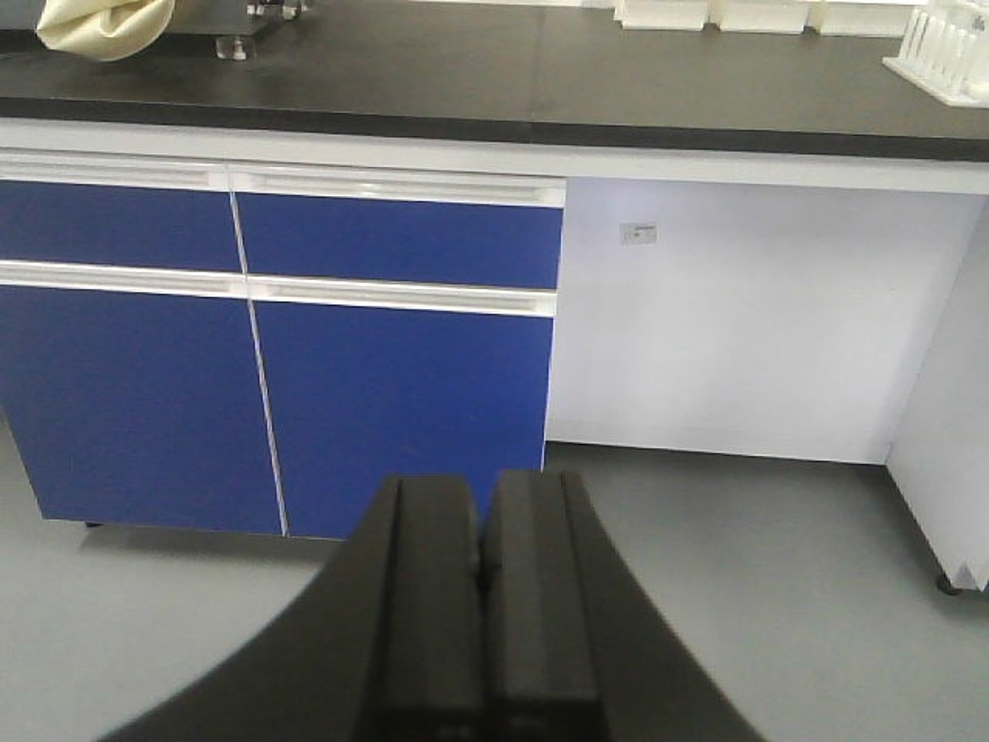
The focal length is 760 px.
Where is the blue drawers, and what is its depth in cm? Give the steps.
Pixel: (388, 238)
Opposite edges: (244, 234), (557, 249)
Span in pixels = √((557 − 244)² + (249 − 234)²) = 313 px
True span ≈ 37.9 cm
Distance from the camera = focal length × true span ÷ span in pixels = 760 × 37.9 ÷ 313 = 92.0 cm
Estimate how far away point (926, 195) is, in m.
1.161
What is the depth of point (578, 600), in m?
0.082
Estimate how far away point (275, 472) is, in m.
1.132
